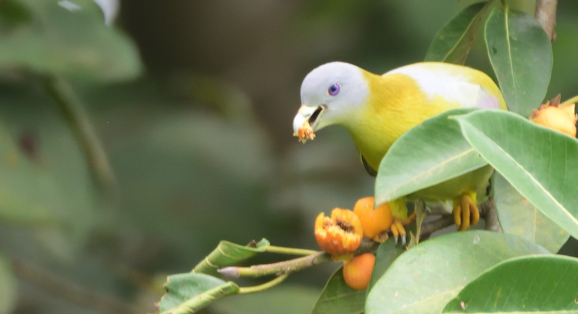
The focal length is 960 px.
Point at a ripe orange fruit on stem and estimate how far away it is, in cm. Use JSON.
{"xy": [338, 232], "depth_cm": 61.2}
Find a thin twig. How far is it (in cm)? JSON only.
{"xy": [291, 263], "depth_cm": 60.2}
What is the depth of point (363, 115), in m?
0.702
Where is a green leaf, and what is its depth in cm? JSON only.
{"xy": [426, 158], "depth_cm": 55.4}
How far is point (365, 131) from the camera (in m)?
0.703
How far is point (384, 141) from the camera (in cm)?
69.4
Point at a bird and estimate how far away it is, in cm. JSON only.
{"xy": [395, 117], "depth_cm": 70.0}
